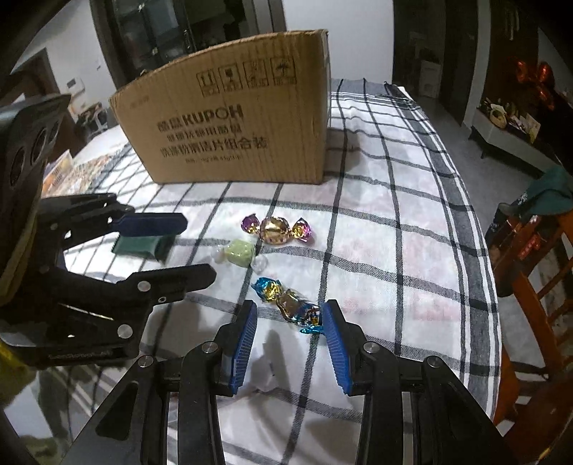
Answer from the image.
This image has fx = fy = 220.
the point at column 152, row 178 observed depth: 25.5cm.
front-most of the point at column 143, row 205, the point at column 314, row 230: The point at column 314, row 230.
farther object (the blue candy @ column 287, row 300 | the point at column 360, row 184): The point at column 360, row 184.
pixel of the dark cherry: No dark cherry in this image.
